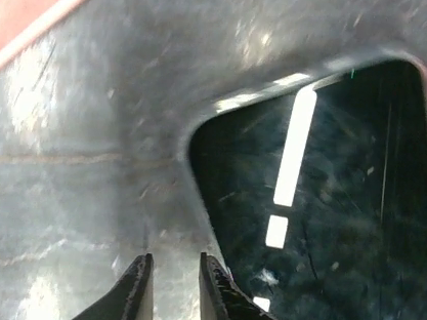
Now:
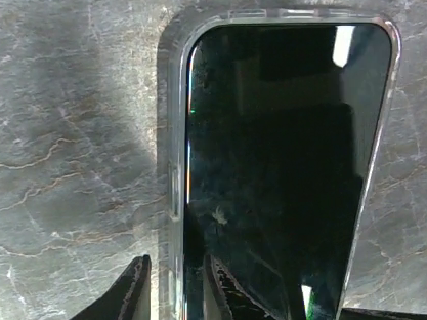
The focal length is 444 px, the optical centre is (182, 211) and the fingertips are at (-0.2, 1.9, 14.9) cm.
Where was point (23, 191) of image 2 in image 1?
[143, 187]
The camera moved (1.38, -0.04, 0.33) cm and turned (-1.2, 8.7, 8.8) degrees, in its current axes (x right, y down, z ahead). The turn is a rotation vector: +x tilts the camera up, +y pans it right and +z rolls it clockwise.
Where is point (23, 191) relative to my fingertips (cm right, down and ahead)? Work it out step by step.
Match in image 1: (143, 187)
Lens distortion: small
Without the rotation = (143, 187) rotated by (1.2, -8.7, -8.8) degrees = (70, 189)
Parallax in x = 70 - 23 = 47 px
Pixels from centre = 70 - 182 = -112 px
Depth = (focal length * move right - pixels from centre * move ahead) / parallax = (444 * 1.38 - (-112) * 0.33) / 47 = (612.72 - (-36.96)) / 47 = 649.68 / 47 = 13.8 cm
Right of the camera = (x - centre x) * depth / focal length = (23 - 182) * 13.8 / 444 = -4.9 cm
Down from the camera = (y - centre y) * depth / focal length = (191 - 211) * 13.8 / 444 = -0.6 cm
From the fingertips = (right, down, depth) - fingertips = (-4.9, -0.6, 13.8) - (-0.2, 1.9, 14.9) = (-4.7, -2.5, -1.1) cm
Would the fingertips close on that exact spot? no
